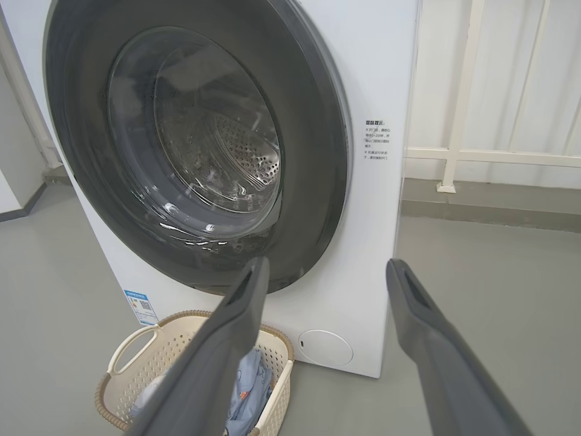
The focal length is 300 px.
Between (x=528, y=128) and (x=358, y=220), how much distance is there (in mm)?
924

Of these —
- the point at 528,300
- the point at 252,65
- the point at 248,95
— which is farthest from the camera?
the point at 528,300

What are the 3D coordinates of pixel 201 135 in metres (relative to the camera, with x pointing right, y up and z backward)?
(-0.135, 0.125, -0.467)

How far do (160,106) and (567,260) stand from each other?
3.630 ft

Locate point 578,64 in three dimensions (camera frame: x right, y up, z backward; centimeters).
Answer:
(86.1, 46.2, -78.2)

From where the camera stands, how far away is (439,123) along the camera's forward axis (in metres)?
0.993

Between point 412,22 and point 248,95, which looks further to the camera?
point 248,95

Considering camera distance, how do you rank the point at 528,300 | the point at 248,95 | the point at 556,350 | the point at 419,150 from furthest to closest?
the point at 419,150
the point at 528,300
the point at 556,350
the point at 248,95

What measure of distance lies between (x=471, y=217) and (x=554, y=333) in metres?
0.505

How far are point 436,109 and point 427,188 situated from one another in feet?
0.958

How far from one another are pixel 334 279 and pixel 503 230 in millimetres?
843

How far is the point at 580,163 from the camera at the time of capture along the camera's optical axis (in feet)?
2.843

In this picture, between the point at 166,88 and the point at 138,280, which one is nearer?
the point at 166,88

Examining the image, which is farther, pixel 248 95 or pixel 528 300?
pixel 528 300

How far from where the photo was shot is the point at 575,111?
839 millimetres

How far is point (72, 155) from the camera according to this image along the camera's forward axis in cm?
48.1

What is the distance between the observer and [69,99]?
44.7 centimetres

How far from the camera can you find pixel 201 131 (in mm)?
463

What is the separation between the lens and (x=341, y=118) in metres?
0.294

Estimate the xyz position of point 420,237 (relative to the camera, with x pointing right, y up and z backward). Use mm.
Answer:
(439, -69, -970)

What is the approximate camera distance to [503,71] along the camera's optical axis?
86.8 cm

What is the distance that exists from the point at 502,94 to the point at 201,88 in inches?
38.01

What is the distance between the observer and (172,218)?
524 millimetres
